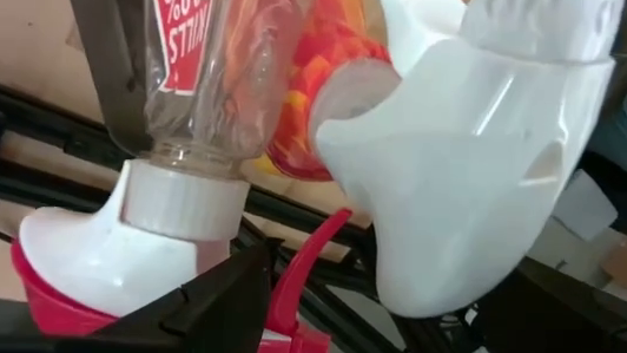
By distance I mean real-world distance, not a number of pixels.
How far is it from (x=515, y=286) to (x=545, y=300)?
0.034 feet

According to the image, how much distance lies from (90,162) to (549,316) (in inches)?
12.91

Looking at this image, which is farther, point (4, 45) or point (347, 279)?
point (347, 279)

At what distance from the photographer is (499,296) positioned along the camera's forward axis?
0.087 meters

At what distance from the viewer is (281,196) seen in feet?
1.225

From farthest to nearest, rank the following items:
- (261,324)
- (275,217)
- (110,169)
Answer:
(275,217) > (110,169) > (261,324)

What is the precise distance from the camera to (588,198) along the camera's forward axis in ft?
2.202

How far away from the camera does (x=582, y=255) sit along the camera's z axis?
2.259 m

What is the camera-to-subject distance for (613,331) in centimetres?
5.5

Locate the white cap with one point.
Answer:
(178, 195)

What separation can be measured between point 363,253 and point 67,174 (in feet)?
0.920

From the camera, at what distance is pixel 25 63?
0.855 feet

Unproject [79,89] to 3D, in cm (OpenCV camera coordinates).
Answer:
(-16.3, -6.1, 27.8)

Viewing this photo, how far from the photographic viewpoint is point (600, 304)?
0.206 ft

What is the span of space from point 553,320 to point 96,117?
0.309 metres

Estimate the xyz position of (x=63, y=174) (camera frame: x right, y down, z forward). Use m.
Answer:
(-0.194, -0.002, 0.308)

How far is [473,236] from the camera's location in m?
0.077

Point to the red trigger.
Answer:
(290,282)

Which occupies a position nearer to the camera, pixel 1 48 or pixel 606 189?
pixel 1 48
